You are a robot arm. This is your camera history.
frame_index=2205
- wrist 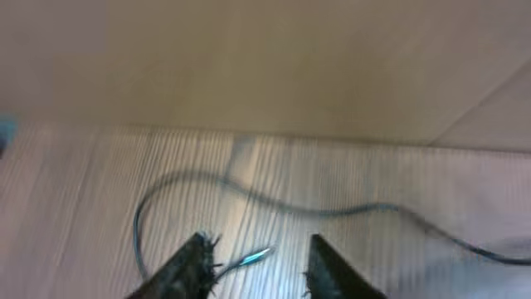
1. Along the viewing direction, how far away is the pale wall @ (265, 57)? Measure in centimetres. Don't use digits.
nineteen centimetres
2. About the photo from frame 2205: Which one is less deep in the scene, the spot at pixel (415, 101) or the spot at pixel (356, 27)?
the spot at pixel (356, 27)
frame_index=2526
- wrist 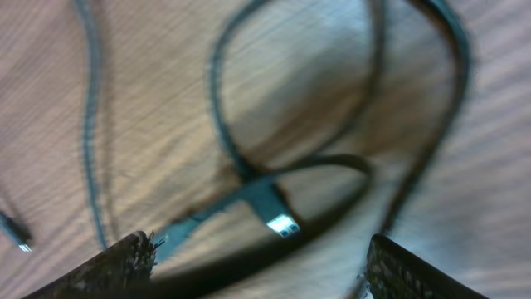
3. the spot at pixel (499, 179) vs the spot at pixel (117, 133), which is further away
the spot at pixel (117, 133)
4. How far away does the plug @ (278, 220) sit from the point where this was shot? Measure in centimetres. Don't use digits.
fourteen centimetres
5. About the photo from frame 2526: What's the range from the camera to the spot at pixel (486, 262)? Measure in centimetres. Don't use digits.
twelve centimetres
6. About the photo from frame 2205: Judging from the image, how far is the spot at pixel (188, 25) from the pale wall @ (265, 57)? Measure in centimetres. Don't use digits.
five centimetres
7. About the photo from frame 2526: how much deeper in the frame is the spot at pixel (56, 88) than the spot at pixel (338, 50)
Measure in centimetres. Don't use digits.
five centimetres
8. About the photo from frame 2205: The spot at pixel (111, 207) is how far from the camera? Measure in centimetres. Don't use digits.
thirty-five centimetres
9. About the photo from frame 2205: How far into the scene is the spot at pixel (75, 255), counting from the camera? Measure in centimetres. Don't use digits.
thirty-four centimetres
